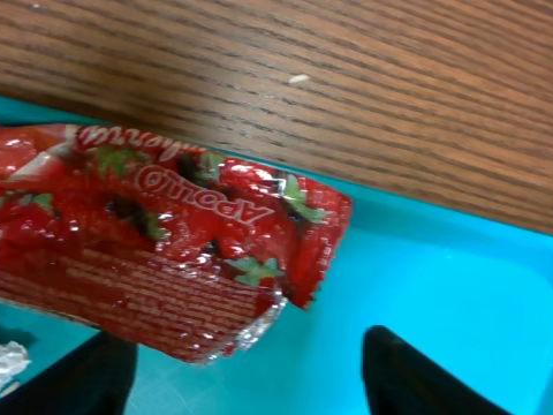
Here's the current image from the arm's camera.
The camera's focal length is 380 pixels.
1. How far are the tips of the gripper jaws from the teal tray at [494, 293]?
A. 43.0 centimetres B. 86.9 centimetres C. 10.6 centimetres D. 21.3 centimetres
C.
